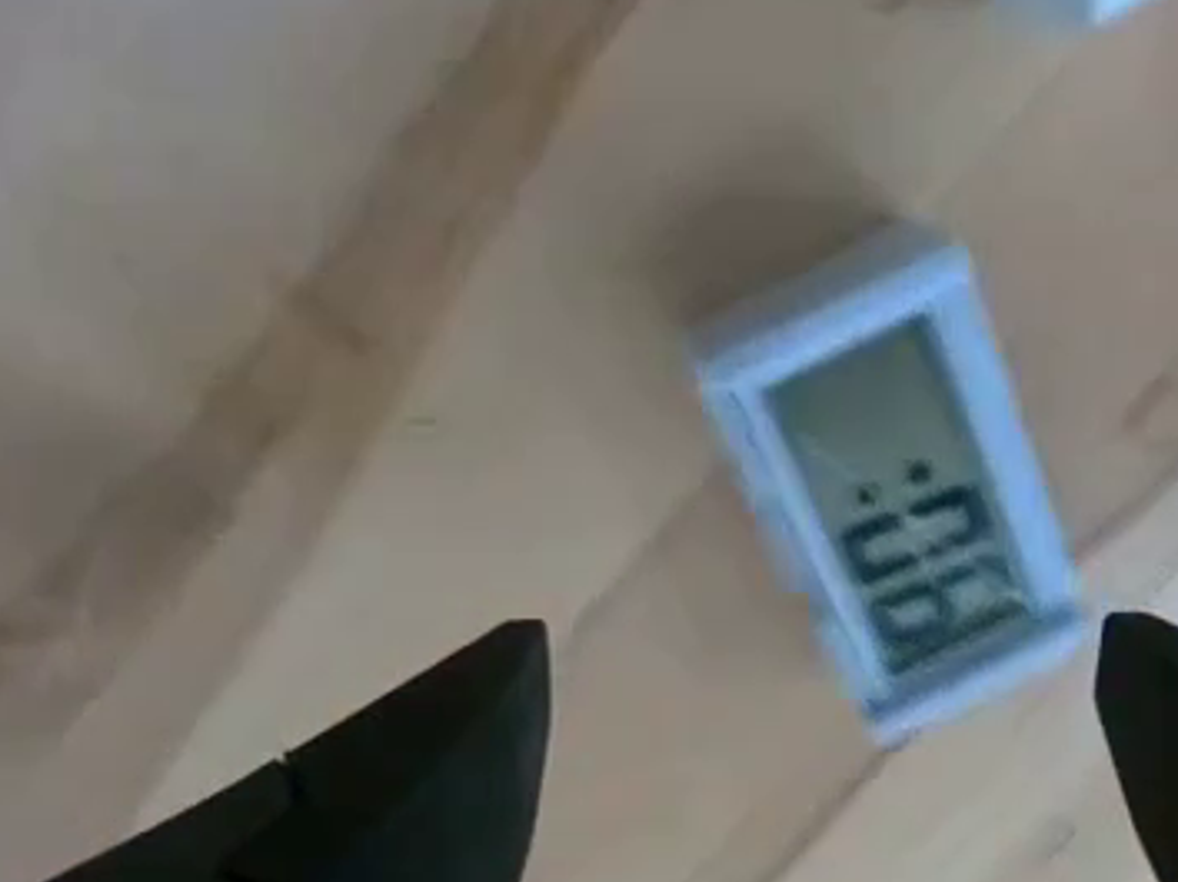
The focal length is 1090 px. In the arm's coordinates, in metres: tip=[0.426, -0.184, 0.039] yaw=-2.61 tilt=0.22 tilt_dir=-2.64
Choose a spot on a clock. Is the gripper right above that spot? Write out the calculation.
Clock: pixel (846, 364)
Spot straight below the gripper: (777, 548)
Gap right in the image ≈ 0.007 m
Gap up in the image ≈ 0.024 m
Image right, in the arm's axes = (cos(yaw), sin(yaw)) = (cos(-2.61), sin(-2.61)) = (-0.862, -0.507)
Image up, in the arm's axes = (-sin(yaw), cos(yaw)) = (0.507, -0.862)
Move = gap right × image right + gap up × image up = 0.007 × (-0.862, -0.507) + 0.024 × (0.507, -0.862) = (0.006, -0.024) m
Goal = tip + move = (0.426, -0.184) + (0.006, -0.024) = (0.432, -0.208) m
Distance to move = √(0.006² + (-0.024)²) = 0.025 m
Lined up (within 0.02 m)? 0.025 ≥ 0.02, so no
